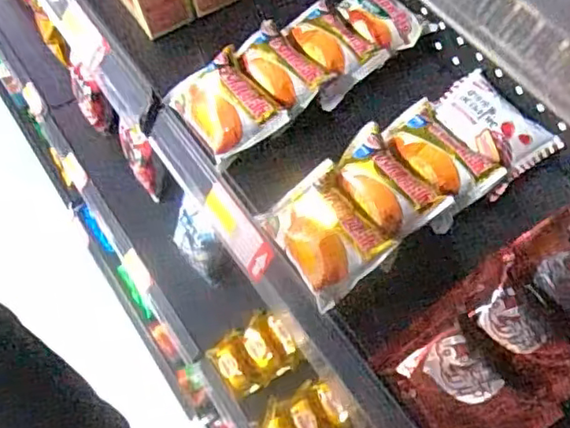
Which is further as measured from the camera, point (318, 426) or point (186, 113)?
point (318, 426)

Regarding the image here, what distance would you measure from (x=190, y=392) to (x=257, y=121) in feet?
2.877

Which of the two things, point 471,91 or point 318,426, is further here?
point 318,426

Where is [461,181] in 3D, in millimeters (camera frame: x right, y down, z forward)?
(141, -26, 467)

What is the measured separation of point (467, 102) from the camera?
0.501 m

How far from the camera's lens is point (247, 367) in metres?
0.977

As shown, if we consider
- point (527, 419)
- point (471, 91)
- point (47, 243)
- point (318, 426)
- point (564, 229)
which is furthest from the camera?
point (47, 243)

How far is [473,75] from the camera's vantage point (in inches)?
20.55

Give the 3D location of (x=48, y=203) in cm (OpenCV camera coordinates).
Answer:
(-85.8, -3.5, 225.8)

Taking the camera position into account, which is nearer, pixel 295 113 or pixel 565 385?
pixel 565 385

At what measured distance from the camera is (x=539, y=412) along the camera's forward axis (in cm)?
37.5

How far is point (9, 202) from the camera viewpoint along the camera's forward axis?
7.366 ft

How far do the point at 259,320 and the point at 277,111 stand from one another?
56.9 centimetres

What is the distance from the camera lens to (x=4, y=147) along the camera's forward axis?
6.920 feet

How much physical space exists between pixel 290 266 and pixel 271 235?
0.032 m

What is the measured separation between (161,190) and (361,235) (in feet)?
2.468

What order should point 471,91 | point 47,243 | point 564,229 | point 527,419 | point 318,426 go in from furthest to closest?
point 47,243, point 318,426, point 471,91, point 564,229, point 527,419

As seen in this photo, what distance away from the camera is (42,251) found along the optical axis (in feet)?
7.497

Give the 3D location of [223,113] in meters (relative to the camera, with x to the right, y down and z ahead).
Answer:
(-0.051, -0.086, 0.519)

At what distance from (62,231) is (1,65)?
757mm

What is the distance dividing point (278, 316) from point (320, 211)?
1.941 ft

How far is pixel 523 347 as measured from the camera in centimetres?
39.6

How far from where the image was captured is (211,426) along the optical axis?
122.1 centimetres
